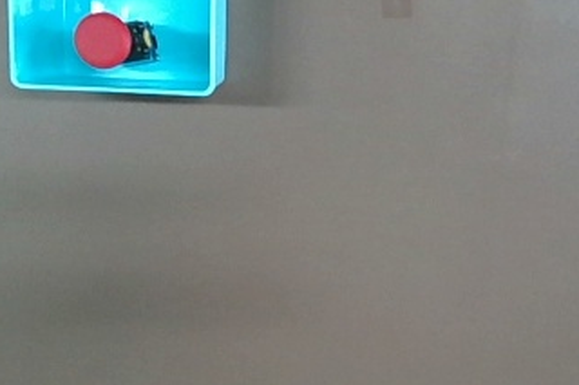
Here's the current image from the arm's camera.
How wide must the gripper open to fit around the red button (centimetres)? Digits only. 3.8
